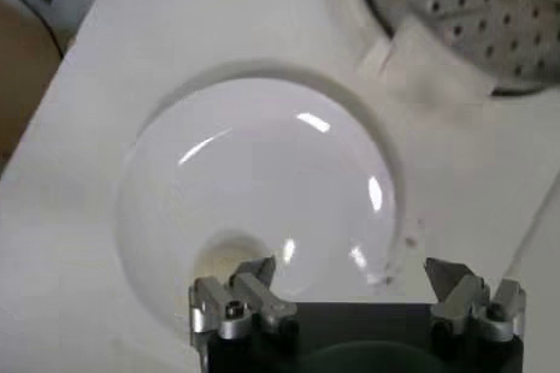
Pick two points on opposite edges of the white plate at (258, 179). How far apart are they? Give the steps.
Real size ≈ 30.1 cm
Edges: (117, 231), (383, 161)
Size in pixels = sqrt((383 - 117)^2 + (231 - 161)^2) = 275 px
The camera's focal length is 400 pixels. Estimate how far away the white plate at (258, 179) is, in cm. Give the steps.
Depth = focal length * real size / size in pixels = 400 * 30.1 / 275 = 43.8 cm
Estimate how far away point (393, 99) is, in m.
0.49
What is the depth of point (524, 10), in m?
0.35
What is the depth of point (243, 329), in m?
0.14
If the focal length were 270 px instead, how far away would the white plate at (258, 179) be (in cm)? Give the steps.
Depth = focal length * real size / size in pixels = 270 * 30.1 / 275 = 29.6 cm
